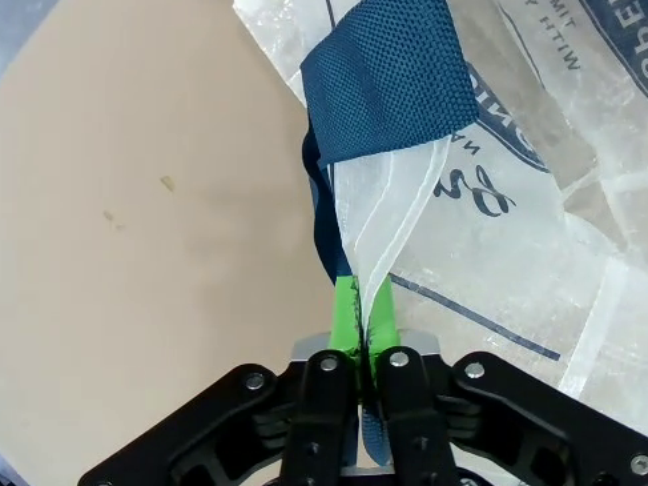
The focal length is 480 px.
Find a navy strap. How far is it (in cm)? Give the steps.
Location: (387, 77)
Opposite edges: (358, 4), (402, 147)
Apparent size = sqrt((402 - 358)^2 + (147 - 4)^2) = 150 px
True size: about 3.7 cm
Distance = focal length * true size / apparent size = 480 * 3.7 / 150 = 11.8 cm
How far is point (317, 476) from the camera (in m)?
0.071
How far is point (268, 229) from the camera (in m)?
0.336
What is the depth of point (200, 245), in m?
0.334
